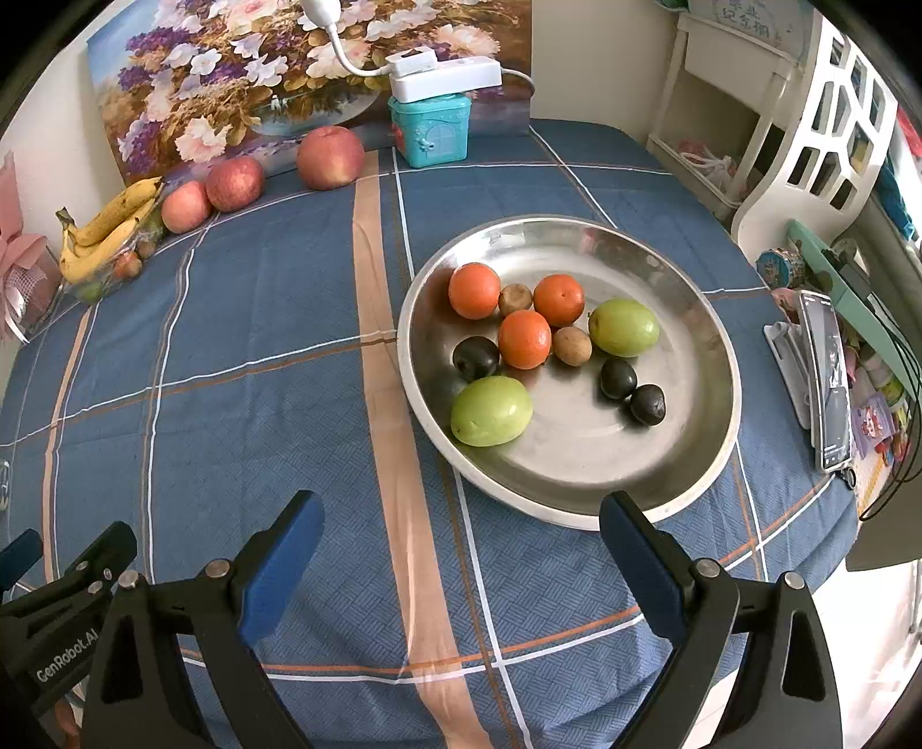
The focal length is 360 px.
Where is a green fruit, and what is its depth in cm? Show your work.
Position in the image: (491, 412)
Opposite edges: (451, 416), (532, 406)
Apparent size = √((532 − 451)² + (416 − 406)²) = 82 px
True size ≈ 4.4 cm
Distance from the camera = focal length × true size / apparent size = 360 × 4.4 / 82 = 19.3 cm
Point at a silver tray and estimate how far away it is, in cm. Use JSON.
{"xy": [581, 448], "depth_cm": 20.5}
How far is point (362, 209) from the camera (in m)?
0.298
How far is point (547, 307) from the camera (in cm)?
22.5
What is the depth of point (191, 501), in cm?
18.6
